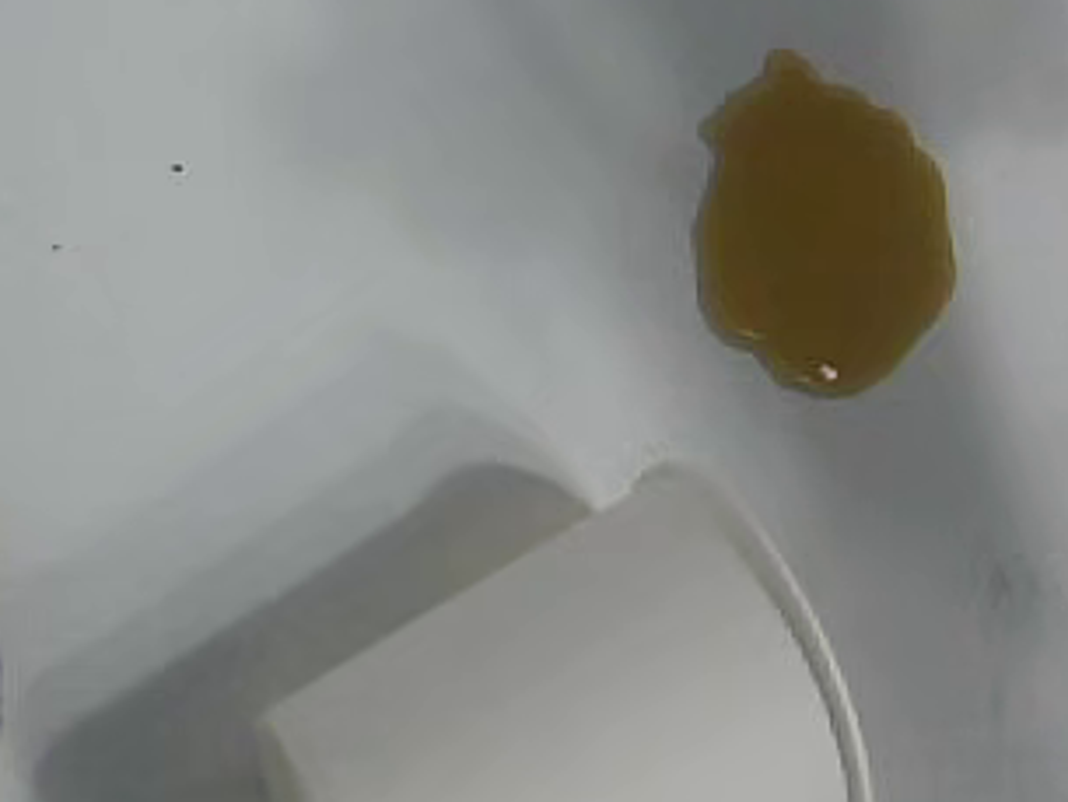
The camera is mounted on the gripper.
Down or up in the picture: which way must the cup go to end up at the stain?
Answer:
up
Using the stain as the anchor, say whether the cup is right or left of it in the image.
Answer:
left
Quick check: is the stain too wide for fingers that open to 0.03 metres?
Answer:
yes
